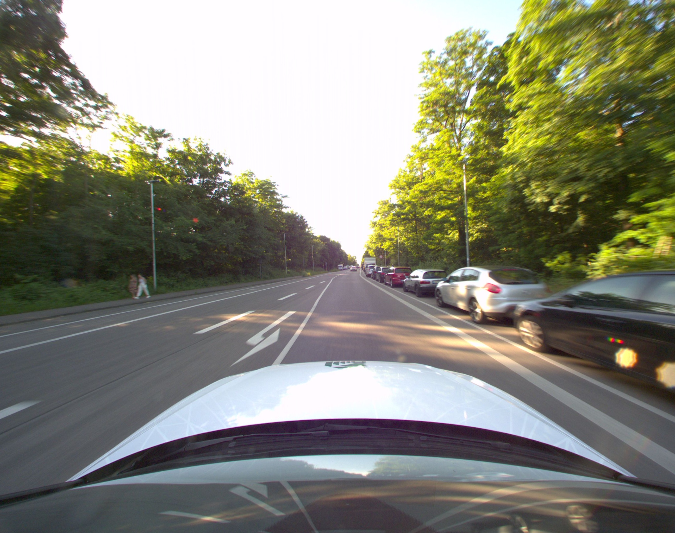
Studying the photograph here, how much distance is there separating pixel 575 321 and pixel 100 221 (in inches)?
996

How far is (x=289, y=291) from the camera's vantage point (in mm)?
16387

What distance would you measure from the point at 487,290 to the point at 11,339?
12.5 metres

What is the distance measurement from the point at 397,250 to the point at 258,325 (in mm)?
51691

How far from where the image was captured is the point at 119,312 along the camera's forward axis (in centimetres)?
1125

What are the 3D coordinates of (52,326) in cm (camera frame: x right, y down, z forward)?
(-965, 203, 842)

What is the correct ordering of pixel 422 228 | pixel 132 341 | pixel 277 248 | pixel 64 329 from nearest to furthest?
pixel 132 341 → pixel 64 329 → pixel 422 228 → pixel 277 248

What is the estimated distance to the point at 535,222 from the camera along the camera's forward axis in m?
15.5

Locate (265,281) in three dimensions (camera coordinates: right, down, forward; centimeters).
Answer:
(-989, 212, 3268)

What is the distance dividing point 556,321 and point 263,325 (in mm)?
6156

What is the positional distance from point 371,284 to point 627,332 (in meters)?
17.4

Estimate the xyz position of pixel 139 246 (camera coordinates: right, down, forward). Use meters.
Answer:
(-14.44, -1.34, 17.98)

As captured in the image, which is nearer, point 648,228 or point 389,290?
point 648,228

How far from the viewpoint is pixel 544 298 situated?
4267 millimetres

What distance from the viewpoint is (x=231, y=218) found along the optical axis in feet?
96.0

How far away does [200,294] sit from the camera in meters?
18.6

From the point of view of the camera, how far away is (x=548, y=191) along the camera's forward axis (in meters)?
10.4

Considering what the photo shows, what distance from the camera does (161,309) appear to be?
36.7 feet

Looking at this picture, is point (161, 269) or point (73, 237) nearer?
point (73, 237)

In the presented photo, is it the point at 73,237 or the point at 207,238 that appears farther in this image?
the point at 207,238

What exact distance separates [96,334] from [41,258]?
46.1 feet

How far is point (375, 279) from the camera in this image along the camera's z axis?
28432mm

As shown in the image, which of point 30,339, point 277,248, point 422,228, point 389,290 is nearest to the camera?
point 30,339
